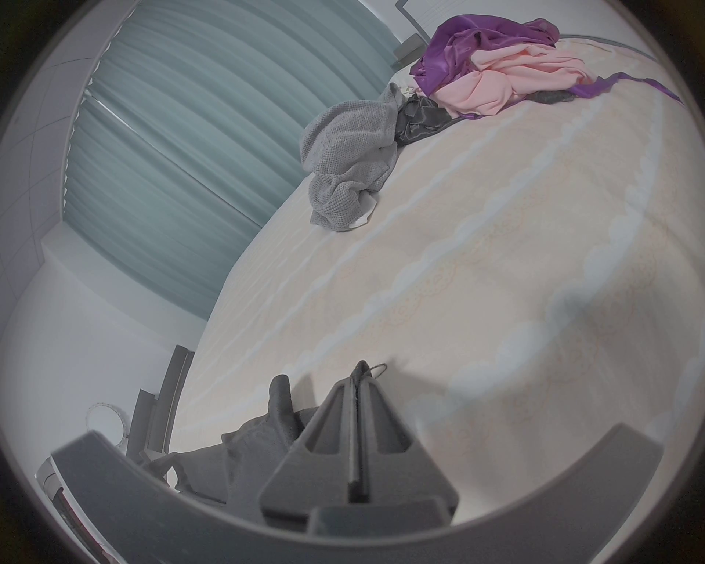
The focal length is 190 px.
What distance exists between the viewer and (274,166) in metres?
1.188

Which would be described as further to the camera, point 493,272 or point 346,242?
point 346,242

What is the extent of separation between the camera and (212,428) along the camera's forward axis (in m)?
0.229

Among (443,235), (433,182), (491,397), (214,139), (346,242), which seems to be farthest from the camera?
(214,139)

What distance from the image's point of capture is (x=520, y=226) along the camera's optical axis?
0.282 feet

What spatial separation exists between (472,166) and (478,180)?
0.024 m

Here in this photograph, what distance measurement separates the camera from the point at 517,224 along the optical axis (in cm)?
8.8

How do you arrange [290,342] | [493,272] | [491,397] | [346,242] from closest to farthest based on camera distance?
[491,397], [493,272], [290,342], [346,242]

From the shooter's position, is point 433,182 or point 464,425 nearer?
point 464,425

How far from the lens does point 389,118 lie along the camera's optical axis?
23.3cm

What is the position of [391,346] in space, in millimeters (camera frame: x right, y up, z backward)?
(24, -39, -110)

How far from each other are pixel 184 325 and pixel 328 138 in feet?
8.652

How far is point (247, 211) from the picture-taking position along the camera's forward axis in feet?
4.446

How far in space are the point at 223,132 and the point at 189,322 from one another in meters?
2.104

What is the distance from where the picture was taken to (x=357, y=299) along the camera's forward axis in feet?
0.501

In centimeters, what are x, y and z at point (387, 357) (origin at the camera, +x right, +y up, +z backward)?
(2.1, -4.5, -10.8)

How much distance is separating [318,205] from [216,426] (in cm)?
37.2

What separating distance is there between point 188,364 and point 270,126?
235.6 centimetres

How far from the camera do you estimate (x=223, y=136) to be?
97.5 centimetres

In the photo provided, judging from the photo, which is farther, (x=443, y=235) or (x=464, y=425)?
(x=443, y=235)

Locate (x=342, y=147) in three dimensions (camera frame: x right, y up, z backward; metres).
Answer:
(-0.012, 0.169, -0.208)

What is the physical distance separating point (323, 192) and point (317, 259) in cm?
8.4

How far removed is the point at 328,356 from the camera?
0.464 ft
